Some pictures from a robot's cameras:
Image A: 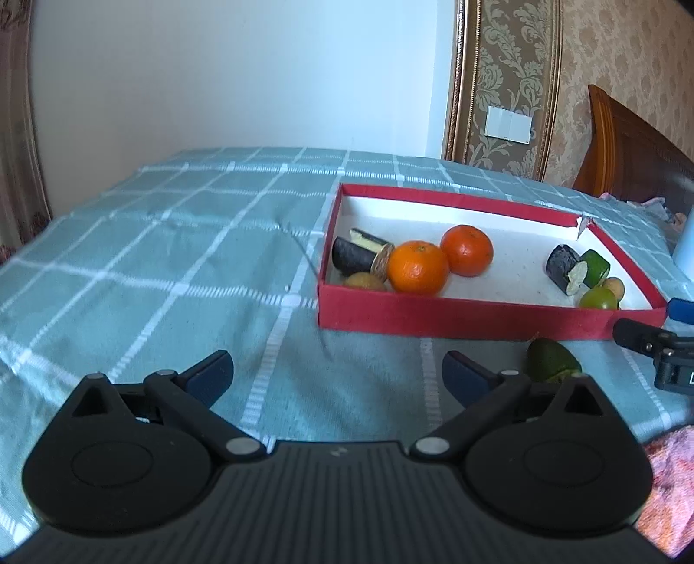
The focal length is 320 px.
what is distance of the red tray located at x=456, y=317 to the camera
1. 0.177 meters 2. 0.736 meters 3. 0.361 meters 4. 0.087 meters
1. 0.177 meters

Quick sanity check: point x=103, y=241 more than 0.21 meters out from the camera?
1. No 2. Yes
2. Yes

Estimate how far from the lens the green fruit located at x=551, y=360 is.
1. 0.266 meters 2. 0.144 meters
2. 0.144 meters

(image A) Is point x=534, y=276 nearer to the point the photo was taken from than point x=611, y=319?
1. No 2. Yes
1. No

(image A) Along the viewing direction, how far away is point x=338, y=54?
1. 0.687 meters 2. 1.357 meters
1. 0.687 meters

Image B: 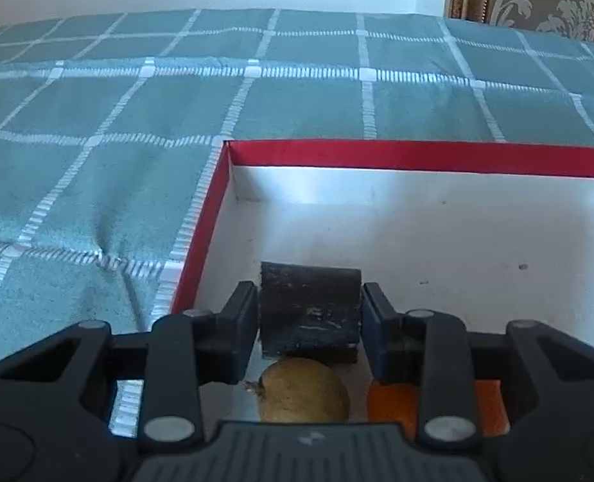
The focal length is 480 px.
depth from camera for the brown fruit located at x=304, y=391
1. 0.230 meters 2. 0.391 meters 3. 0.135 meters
3. 0.135 meters

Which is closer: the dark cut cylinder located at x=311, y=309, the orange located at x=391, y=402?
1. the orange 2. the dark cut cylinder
1. the orange

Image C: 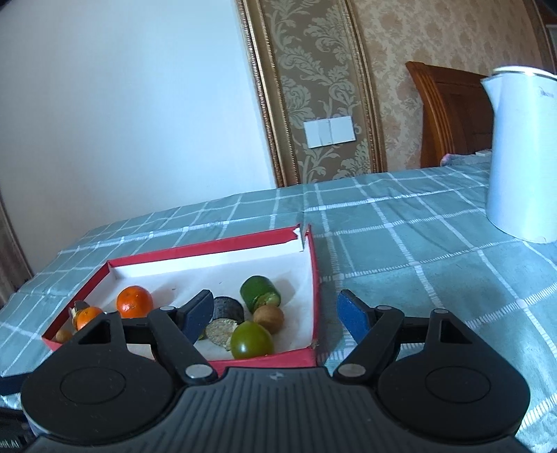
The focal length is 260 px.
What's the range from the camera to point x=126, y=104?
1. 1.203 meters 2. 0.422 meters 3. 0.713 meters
3. 0.713 meters

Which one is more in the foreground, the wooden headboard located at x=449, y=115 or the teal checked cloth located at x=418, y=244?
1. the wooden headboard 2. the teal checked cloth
2. the teal checked cloth

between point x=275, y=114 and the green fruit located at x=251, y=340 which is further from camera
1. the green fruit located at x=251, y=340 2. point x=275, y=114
2. point x=275, y=114

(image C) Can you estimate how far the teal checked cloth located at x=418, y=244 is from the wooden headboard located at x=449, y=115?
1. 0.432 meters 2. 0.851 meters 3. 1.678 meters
2. 0.851 meters

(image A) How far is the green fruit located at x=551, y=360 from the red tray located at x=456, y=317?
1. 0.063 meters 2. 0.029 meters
1. 0.063 meters

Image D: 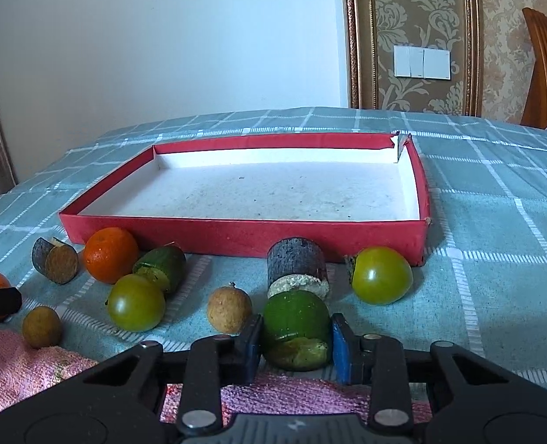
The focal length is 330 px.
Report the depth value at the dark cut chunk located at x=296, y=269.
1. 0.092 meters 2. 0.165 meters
2. 0.165 meters

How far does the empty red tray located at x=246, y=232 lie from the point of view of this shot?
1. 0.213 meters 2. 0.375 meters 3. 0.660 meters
1. 0.213 meters

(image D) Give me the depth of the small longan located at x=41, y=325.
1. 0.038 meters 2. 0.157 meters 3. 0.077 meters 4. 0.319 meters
2. 0.157 meters

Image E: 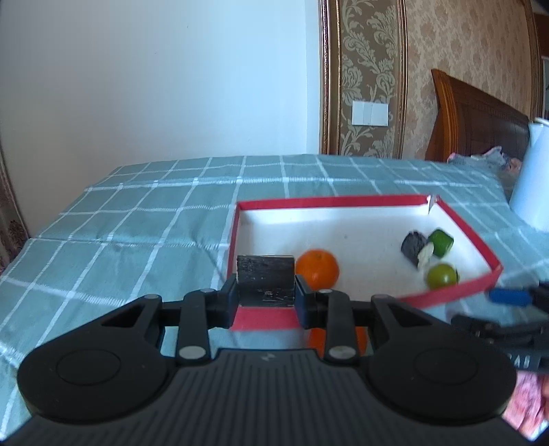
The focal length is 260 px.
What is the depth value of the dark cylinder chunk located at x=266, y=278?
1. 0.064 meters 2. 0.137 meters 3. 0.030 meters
2. 0.137 meters

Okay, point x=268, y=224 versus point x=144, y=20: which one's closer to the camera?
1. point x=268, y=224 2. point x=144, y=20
1. point x=268, y=224

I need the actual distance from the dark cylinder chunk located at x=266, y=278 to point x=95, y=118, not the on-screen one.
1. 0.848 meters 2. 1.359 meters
1. 0.848 meters

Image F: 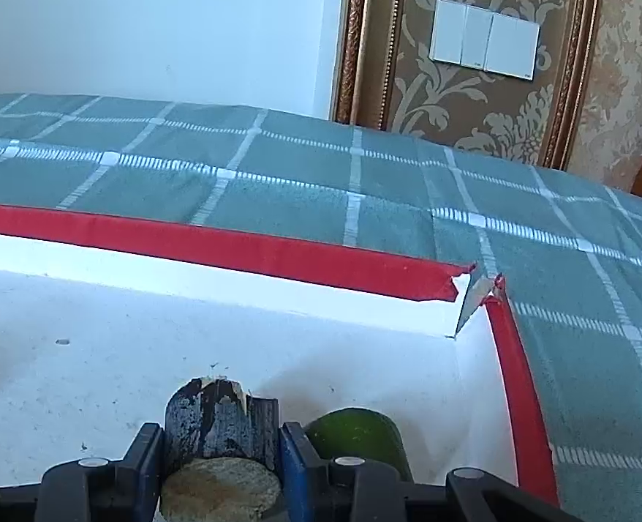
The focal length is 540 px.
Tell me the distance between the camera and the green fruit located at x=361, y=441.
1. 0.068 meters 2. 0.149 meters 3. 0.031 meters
2. 0.149 meters

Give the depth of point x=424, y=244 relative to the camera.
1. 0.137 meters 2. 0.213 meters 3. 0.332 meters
3. 0.332 meters

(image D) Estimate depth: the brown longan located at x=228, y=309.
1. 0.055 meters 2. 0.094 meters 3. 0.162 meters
3. 0.162 meters

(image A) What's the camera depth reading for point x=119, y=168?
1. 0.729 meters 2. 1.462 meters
1. 0.729 meters

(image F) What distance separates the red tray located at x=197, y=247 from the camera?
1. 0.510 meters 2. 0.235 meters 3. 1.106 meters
2. 0.235 meters

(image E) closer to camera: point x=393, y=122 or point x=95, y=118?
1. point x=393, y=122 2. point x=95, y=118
2. point x=95, y=118

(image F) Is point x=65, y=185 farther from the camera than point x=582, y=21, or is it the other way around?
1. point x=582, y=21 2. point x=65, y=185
1. point x=582, y=21

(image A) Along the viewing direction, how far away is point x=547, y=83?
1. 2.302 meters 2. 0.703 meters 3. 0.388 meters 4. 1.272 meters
2. 0.703 meters

